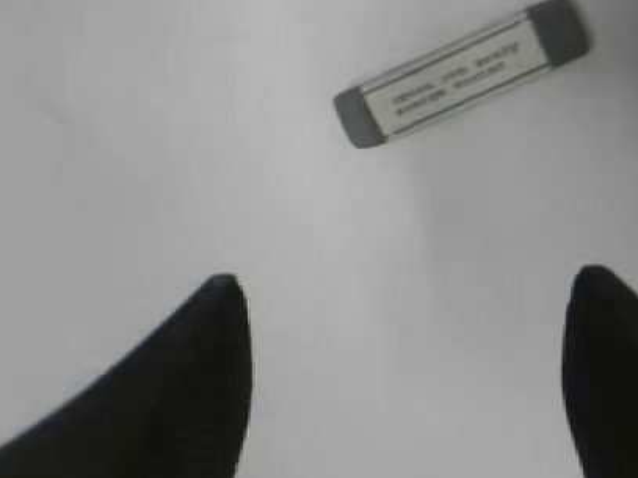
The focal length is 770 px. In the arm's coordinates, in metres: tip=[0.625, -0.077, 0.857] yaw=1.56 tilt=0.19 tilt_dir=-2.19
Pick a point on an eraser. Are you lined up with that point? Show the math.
Eraser: at (464, 72)
Where the gripper would land: (453, 173)
Error right in the picture ~ 0.003 m
Error up in the picture ~ 0.028 m
Picture right, in the arm's axes = (cos(yaw), sin(yaw)) = (cos(1.56), sin(1.56)) = (0.011, 1.000)
Picture up, in the arm's axes = (-sin(yaw), cos(yaw)) = (-1.000, 0.011)
Move = error right * picture right + error up * picture up = 0.003 * (0.011, 1.000) + 0.028 * (-1.000, 0.011) = (-0.028, 0.003) m
Goal = tip + move = (0.625, -0.077) + (-0.028, 0.003) = (0.597, -0.074) m
Distance to move = sqrt((-0.028)**2 + 0.003**2) = 0.028 m
Lined up (within 0.02 m)? 0.028 >= 0.02, so no
